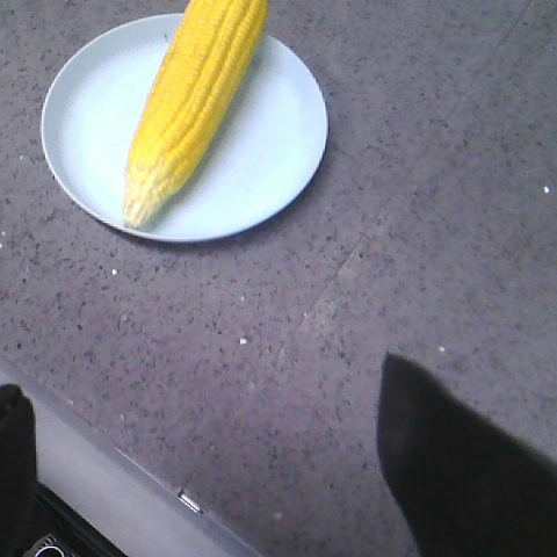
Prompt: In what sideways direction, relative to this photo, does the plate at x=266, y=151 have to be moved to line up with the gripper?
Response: left

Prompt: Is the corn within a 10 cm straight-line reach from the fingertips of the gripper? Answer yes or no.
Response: No

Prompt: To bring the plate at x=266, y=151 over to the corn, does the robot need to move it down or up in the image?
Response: up

